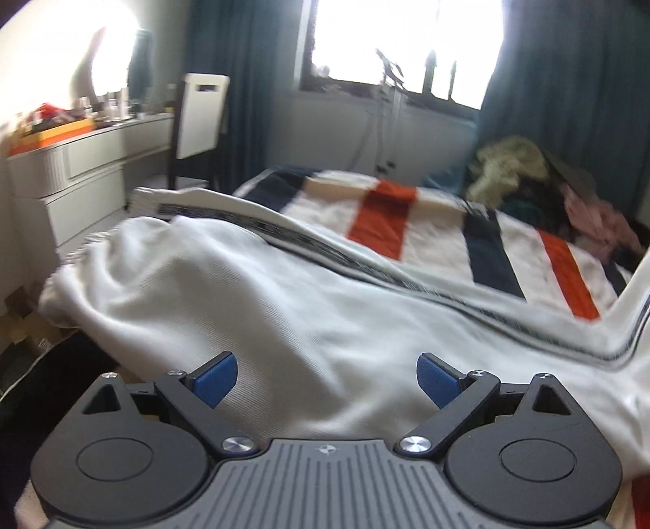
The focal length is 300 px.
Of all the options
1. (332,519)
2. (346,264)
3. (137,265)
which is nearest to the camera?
(332,519)

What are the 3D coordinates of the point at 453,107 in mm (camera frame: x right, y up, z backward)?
(786, 1115, -1541)

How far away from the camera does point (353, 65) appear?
158.9 cm

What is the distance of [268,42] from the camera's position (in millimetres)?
1400

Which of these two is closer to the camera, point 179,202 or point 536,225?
point 179,202

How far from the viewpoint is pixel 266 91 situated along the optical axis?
62.35 inches

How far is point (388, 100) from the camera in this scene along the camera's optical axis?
1.49 meters

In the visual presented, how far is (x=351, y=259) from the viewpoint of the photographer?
35.3 cm

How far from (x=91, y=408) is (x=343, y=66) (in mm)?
2132

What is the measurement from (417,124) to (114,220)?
1670 mm

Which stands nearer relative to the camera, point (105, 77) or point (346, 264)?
point (346, 264)

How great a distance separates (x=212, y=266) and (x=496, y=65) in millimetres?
1855

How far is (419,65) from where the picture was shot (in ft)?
4.92

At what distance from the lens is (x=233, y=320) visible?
218 mm

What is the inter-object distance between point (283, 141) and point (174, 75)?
3.063 feet

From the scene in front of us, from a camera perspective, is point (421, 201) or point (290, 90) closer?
point (421, 201)

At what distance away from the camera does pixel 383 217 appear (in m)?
0.56

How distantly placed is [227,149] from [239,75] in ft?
1.67

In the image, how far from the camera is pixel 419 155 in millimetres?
1648

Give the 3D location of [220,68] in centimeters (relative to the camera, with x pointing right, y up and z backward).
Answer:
(-68.9, 141.8, -151.4)

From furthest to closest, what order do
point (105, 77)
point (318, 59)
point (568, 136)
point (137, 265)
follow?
1. point (318, 59)
2. point (568, 136)
3. point (105, 77)
4. point (137, 265)

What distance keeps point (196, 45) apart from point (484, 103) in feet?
6.12

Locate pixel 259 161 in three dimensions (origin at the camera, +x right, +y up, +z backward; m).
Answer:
(-0.435, 0.810, -1.824)
